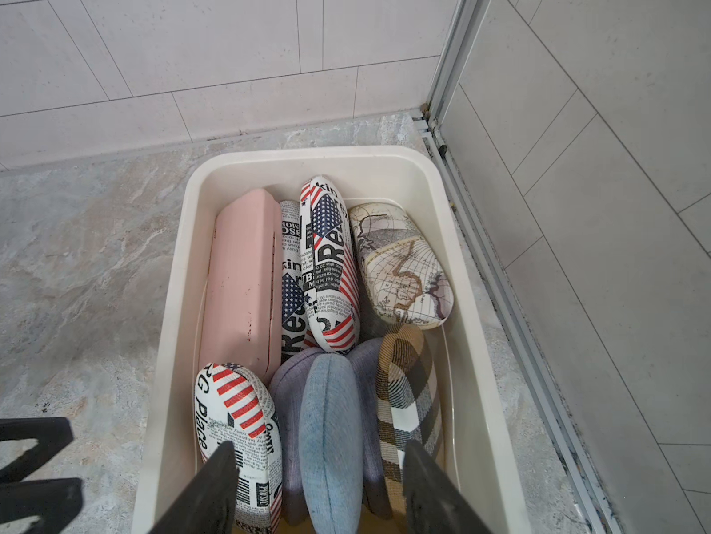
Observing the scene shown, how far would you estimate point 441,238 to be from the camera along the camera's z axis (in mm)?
264

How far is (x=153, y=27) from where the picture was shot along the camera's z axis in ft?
1.278

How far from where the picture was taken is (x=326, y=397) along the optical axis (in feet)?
0.529

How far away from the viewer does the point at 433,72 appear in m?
0.571

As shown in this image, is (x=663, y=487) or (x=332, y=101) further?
(x=332, y=101)

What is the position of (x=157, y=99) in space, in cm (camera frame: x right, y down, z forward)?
(-32.2, -25.3, 45.8)

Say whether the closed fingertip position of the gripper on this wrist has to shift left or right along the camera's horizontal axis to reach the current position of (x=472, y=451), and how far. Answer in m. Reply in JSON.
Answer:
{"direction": "right", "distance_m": 0.094}

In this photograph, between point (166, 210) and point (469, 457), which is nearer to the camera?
point (469, 457)

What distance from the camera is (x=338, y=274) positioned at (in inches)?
9.52

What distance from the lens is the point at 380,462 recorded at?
0.197m

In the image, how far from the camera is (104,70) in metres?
0.404

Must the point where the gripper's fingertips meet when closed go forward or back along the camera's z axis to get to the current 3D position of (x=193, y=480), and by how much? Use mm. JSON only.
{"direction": "back", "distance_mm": 24}

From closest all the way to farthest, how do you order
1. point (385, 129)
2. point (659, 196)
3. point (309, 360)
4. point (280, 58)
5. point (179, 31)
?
point (309, 360) < point (659, 196) < point (179, 31) < point (280, 58) < point (385, 129)

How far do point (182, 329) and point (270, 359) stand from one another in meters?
0.071

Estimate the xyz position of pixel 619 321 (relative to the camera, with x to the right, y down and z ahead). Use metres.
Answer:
(0.278, 0.056, 0.361)

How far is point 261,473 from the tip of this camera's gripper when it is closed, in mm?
128

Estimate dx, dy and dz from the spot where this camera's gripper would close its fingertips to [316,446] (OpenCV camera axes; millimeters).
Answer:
(-8, 30, 55)

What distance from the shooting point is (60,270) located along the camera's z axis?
1.286 ft

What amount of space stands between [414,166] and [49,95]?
0.541 metres

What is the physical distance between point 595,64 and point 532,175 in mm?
119

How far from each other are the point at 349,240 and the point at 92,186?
497mm

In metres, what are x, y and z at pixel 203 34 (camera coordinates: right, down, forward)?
(-0.220, -0.309, 0.418)

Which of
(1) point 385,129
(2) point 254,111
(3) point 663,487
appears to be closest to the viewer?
(3) point 663,487

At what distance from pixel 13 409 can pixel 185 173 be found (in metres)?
0.387

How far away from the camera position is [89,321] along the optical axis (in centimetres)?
36.5

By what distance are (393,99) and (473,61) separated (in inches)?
5.71

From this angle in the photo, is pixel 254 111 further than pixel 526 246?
Yes
